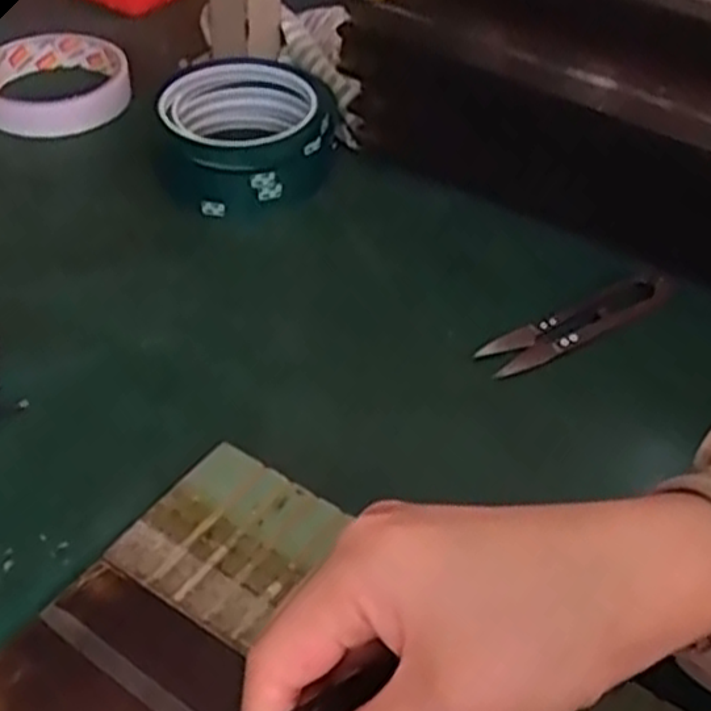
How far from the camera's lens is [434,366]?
388 millimetres

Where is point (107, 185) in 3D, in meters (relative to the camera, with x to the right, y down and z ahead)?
(-0.132, -0.090, 0.477)

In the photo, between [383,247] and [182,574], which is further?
[383,247]

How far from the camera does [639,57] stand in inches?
16.49

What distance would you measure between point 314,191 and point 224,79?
8.0 centimetres

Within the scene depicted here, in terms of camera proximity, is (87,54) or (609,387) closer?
(609,387)

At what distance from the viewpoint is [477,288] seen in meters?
0.42

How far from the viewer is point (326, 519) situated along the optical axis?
1.057 feet

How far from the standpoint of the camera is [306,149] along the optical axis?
46.2cm

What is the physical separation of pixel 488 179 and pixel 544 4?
0.280 ft

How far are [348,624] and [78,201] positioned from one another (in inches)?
12.56

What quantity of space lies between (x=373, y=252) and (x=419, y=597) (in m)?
0.25

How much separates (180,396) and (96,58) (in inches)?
11.09

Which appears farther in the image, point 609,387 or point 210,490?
point 609,387

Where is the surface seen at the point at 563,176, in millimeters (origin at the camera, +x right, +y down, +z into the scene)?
(96, -83, 421)

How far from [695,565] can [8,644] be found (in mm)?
210

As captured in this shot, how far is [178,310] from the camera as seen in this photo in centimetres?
41.1

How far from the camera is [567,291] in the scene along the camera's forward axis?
41.6 cm

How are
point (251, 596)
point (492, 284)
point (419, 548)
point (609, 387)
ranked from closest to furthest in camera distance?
point (419, 548) → point (251, 596) → point (609, 387) → point (492, 284)

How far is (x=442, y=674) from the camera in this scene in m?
0.22

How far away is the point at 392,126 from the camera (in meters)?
0.47

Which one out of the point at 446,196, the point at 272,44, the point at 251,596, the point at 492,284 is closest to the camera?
the point at 251,596

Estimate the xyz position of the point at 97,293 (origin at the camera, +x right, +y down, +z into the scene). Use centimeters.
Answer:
(-11.8, -2.8, 41.0)
